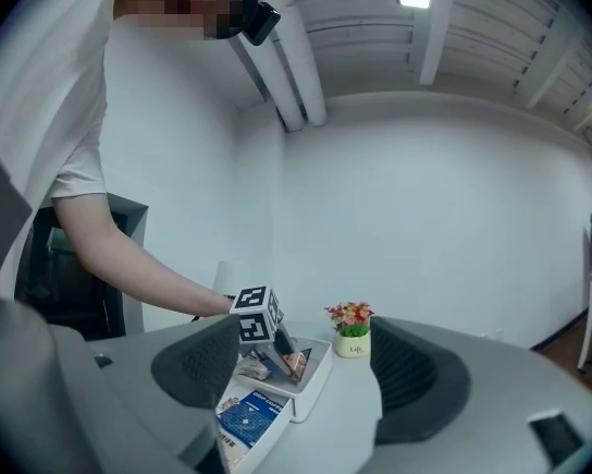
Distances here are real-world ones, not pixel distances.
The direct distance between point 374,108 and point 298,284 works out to 170.4 centimetres.
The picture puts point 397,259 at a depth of 100.9 centimetres.
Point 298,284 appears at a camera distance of 118.8 centimetres.
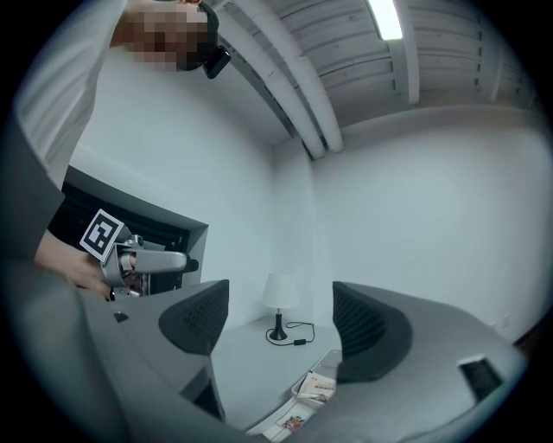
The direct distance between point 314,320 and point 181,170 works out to 124.4 centimetres.
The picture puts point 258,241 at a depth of 100.0 centimetres.
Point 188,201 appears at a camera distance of 60.6 centimetres.
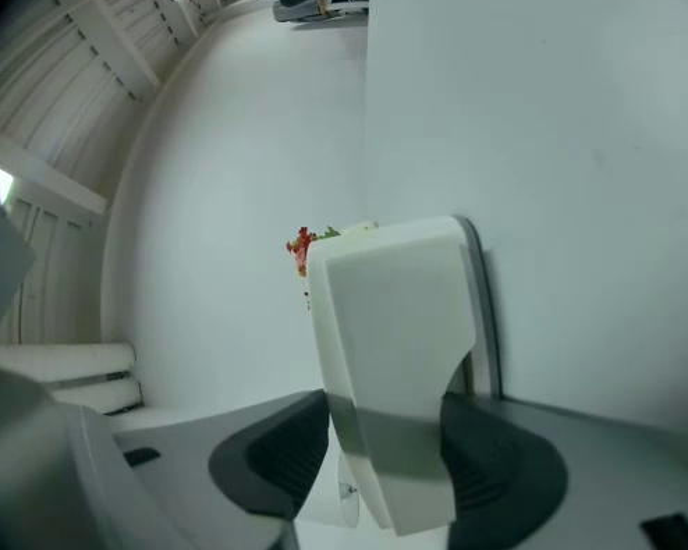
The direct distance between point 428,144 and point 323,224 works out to 97.7 centimetres.
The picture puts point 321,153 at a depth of 115.6 centimetres.
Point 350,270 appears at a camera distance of 9.0 centimetres.
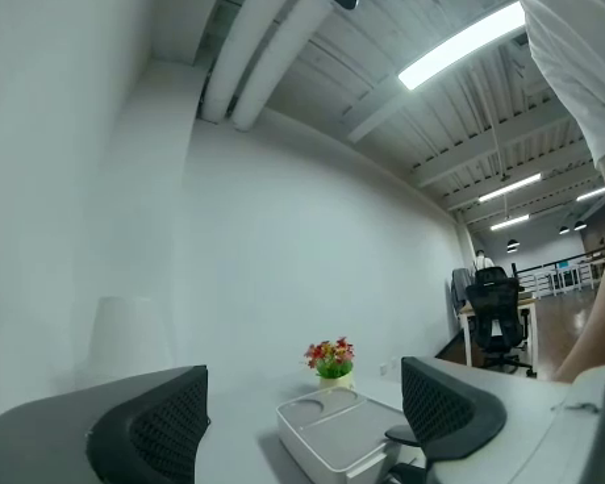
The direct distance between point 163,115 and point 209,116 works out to 42.0 centimetres.
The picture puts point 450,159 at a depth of 243.5 centimetres.
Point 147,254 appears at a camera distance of 64.8 centimetres.
